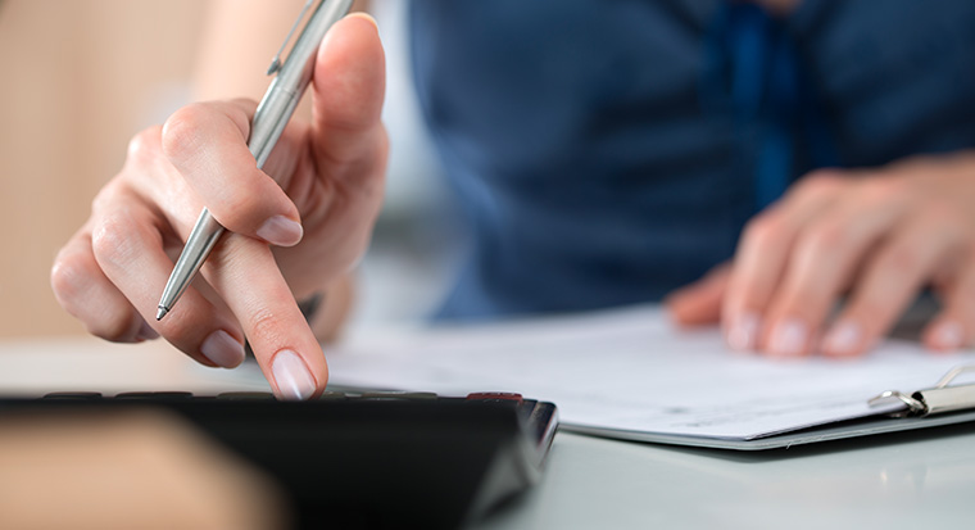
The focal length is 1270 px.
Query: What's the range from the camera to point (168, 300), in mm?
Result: 320 millimeters, roughly.
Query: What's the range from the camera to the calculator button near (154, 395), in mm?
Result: 300 millimeters, roughly.
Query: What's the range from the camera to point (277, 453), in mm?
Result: 241 millimeters, roughly.
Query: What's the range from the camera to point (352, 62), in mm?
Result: 339 millimeters, roughly.
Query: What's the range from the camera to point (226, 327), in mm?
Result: 327 millimeters, roughly.
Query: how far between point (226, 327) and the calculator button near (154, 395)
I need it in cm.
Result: ~3.3 centimeters
